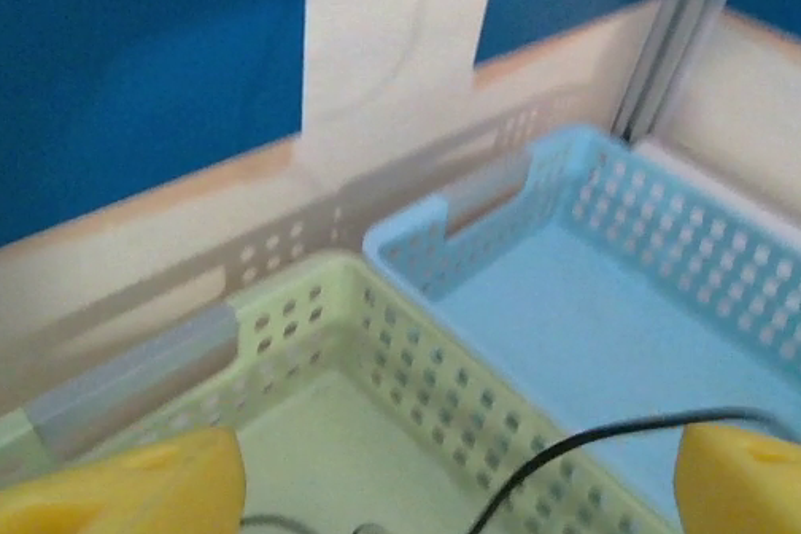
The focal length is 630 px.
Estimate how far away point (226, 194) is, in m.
0.28
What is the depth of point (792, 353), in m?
0.39
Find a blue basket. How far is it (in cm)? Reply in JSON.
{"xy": [598, 280], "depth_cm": 43.2}
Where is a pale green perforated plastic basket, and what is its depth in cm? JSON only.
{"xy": [323, 317], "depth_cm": 31.1}
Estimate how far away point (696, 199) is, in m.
0.39
